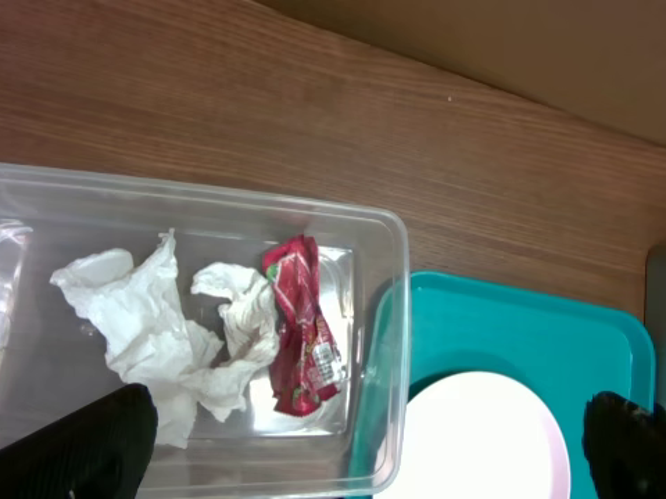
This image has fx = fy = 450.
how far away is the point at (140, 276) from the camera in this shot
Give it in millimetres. 324 mm, roughly.
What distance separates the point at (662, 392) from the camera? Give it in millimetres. 428 mm, roughly.
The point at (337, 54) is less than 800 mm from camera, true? yep
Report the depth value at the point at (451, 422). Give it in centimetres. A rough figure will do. It's roughly 40 cm from the lens.
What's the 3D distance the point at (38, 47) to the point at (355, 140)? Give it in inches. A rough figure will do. Roughly 11 in in a straight line.
